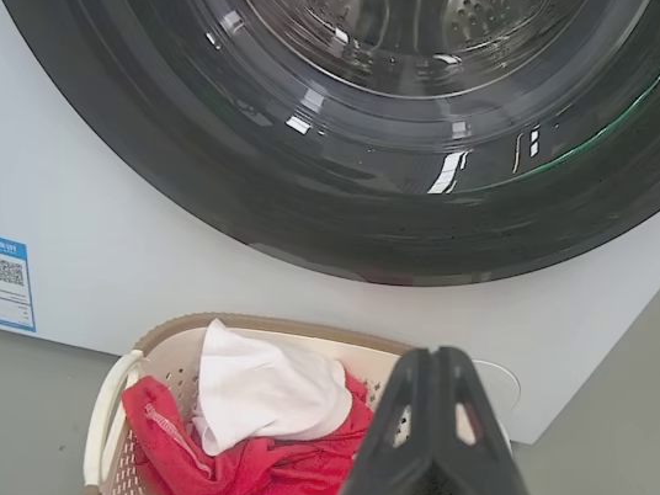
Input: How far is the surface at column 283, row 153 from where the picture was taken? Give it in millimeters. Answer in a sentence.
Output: The depth of the surface at column 283, row 153 is 462 mm.
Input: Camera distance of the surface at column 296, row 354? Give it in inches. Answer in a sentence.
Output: The depth of the surface at column 296, row 354 is 20.4 in.
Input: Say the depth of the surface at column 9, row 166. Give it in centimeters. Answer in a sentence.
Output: The z-distance from the camera to the surface at column 9, row 166 is 50.7 cm.
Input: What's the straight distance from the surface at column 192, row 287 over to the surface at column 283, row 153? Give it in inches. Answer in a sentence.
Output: The segment joining the surface at column 192, row 287 and the surface at column 283, row 153 has a length of 6.7 in.
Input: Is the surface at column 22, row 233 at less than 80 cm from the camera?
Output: yes
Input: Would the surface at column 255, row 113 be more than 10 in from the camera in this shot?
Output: yes
